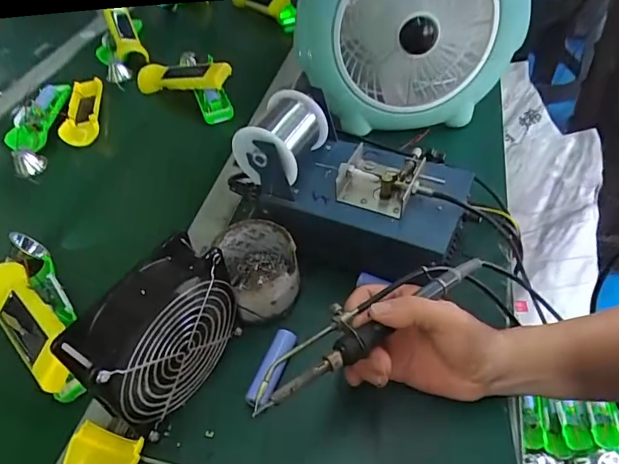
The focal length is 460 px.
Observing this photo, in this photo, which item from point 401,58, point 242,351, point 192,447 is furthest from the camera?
point 401,58

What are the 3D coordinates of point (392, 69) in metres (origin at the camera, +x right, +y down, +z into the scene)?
(0.101, -0.199, 0.566)

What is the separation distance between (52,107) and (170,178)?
8.20 inches

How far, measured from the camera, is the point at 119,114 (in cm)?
76.5

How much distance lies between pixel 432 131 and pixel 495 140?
13.8 centimetres

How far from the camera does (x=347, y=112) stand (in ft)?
1.84

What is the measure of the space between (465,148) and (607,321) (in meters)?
0.36

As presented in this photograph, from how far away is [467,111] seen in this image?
23.97 inches

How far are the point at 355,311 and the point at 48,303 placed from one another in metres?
0.29

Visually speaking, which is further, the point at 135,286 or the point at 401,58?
the point at 401,58

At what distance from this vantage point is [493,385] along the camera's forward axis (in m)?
0.34

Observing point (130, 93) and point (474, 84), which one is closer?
point (474, 84)

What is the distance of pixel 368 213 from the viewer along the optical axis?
0.41 metres

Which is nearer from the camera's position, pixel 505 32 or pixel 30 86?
pixel 505 32

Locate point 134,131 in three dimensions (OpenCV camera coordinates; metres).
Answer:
(-0.287, -0.166, 0.763)

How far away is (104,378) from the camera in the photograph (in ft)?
0.91

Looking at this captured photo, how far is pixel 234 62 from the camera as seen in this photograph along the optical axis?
110.1 cm

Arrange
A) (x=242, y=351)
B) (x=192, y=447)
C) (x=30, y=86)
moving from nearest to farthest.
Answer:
(x=192, y=447) < (x=242, y=351) < (x=30, y=86)

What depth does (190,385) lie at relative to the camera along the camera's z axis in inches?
14.48

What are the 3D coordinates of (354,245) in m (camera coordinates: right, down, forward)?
(0.040, 0.012, 0.421)

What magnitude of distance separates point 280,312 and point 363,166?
15.9 centimetres

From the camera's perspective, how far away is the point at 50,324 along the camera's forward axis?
0.40 m

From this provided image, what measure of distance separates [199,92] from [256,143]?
0.32 m
